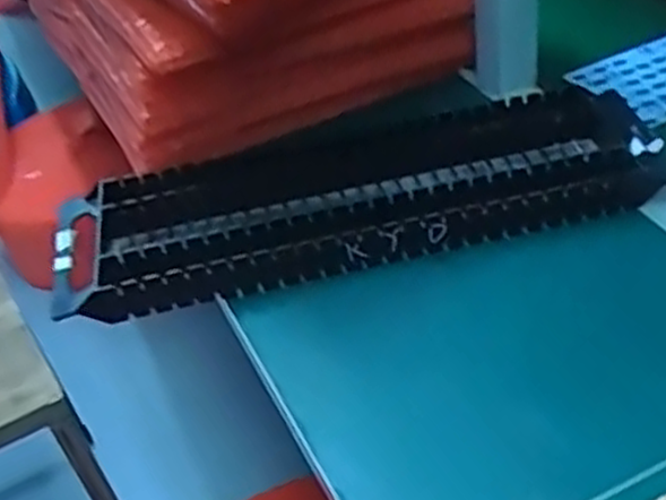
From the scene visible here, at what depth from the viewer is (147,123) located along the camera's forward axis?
71.4cm

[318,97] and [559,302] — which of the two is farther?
[318,97]

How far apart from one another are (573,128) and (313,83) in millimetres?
223

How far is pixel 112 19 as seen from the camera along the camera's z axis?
0.817m

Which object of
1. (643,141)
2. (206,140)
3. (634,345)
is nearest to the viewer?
(634,345)

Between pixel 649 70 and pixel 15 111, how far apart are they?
1665mm

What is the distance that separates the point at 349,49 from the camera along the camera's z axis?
29.28 inches

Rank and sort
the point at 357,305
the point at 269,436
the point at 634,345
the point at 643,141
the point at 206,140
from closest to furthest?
the point at 634,345, the point at 357,305, the point at 643,141, the point at 206,140, the point at 269,436

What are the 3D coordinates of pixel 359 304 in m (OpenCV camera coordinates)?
(0.019, 0.039, 0.613)

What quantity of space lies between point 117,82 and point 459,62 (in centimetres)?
30.8

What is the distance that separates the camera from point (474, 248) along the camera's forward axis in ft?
2.047

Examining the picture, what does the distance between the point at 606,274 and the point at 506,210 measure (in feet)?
0.277

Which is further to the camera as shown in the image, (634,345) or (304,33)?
(304,33)

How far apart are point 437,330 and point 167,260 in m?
0.194

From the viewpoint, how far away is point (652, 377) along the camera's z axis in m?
0.532

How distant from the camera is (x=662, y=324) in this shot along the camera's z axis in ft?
1.826

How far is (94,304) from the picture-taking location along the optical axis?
24.02 inches

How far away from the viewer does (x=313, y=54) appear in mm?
725

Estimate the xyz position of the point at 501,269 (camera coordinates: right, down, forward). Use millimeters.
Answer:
(121, 14, 614)

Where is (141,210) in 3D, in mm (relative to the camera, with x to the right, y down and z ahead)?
(-146, -29, 687)

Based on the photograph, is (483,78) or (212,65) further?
(483,78)

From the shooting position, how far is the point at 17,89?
208.0 cm

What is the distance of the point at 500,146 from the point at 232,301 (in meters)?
0.257
